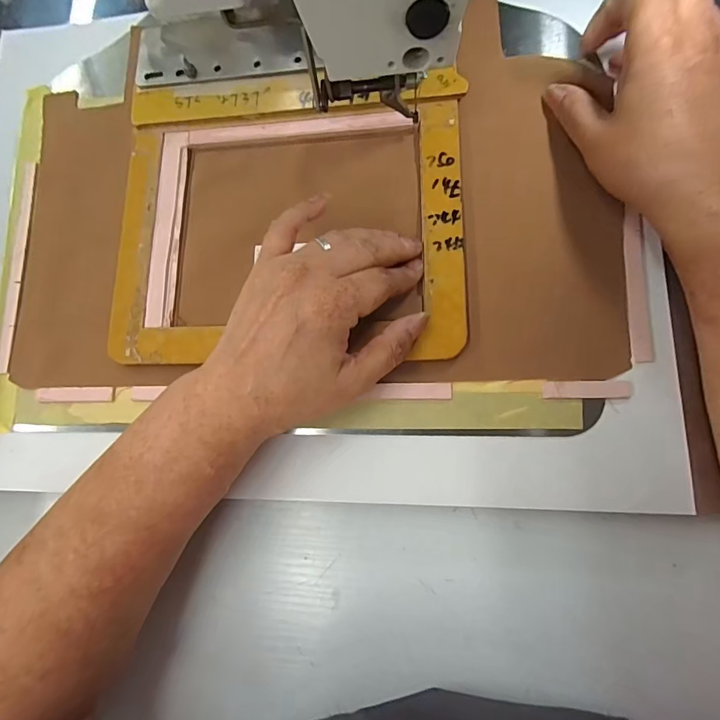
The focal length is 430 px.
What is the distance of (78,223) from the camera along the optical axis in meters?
0.330

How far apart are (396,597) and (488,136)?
1.001 ft

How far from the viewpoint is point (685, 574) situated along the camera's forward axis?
243 mm

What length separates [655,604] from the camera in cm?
24.3

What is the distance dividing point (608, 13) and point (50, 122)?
15.67 inches

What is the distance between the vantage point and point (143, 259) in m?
0.299

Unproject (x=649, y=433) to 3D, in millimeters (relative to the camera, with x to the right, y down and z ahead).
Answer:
(164, 41, 241)

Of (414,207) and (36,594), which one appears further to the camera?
(414,207)

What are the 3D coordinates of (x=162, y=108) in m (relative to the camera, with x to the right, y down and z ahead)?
(-0.146, -0.186, 0.314)

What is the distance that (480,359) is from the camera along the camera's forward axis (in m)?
0.261

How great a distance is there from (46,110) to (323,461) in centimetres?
35.2

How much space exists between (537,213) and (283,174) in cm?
17.4

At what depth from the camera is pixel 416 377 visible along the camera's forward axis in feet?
0.852

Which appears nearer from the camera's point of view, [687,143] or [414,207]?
[687,143]

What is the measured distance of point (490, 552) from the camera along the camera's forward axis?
0.854 ft

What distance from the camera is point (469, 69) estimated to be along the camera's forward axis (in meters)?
0.291

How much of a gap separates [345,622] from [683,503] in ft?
0.679

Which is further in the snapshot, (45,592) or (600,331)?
(600,331)

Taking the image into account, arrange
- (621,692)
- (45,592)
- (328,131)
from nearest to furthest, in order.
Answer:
(45,592) → (621,692) → (328,131)

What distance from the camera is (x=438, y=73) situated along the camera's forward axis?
11.21 inches

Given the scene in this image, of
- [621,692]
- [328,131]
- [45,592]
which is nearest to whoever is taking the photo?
[45,592]

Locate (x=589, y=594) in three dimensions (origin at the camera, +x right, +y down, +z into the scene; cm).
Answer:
(13.4, 13.7, 24.9)

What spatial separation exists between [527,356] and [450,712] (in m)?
0.196
